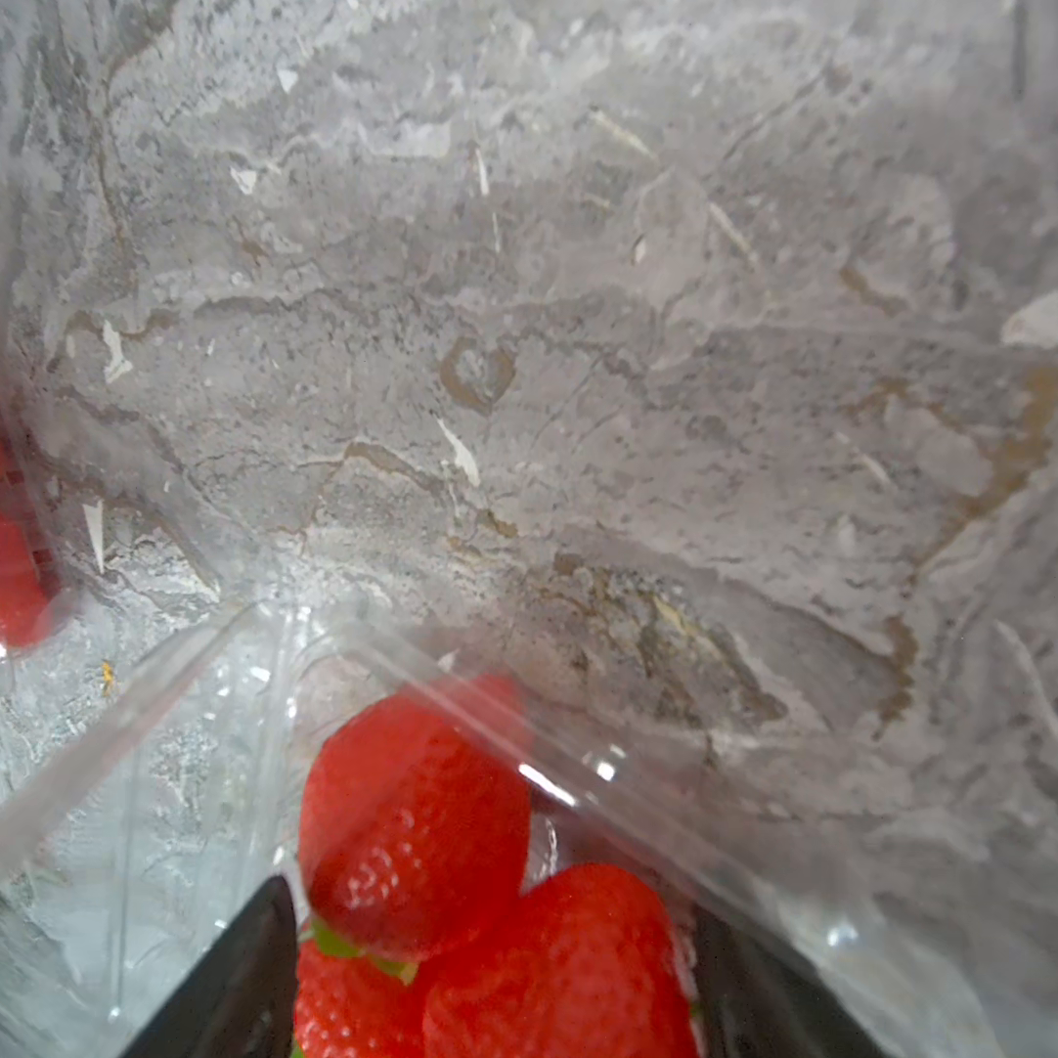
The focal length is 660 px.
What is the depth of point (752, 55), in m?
0.084
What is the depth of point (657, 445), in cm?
10.1
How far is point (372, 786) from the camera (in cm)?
10.1
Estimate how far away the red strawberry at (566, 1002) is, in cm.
9.1
